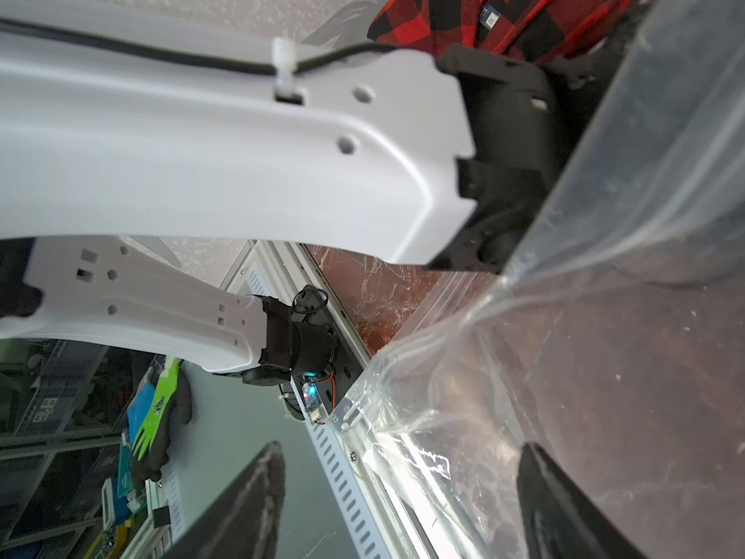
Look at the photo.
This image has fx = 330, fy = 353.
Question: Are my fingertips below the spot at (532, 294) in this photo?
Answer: yes

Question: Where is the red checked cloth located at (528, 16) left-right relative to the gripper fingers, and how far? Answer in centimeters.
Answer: right: 12.7

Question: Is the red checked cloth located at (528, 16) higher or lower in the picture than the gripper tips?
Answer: higher

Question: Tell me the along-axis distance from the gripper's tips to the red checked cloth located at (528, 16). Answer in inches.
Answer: 13.7

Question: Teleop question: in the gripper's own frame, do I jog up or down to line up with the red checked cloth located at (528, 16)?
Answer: up

